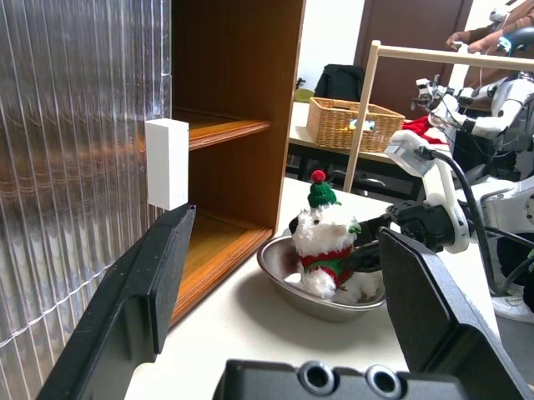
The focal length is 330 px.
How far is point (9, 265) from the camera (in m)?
0.16
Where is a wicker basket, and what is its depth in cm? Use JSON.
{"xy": [330, 116], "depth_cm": 112.2}
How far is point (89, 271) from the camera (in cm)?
21.0
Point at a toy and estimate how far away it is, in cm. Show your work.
Position in the image: (325, 229)
Opposite edges: (299, 254), (360, 226)
Size in the image = sqrt((360 - 299)^2 + (254 - 226)^2) = 67 px
Real size ≈ 7.1 cm
Distance from the camera = focal length * real size / size in the image = 330 * 7.1 / 67 = 35.0 cm
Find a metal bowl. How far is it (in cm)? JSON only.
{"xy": [277, 254], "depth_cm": 41.3}
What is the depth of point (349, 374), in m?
0.06
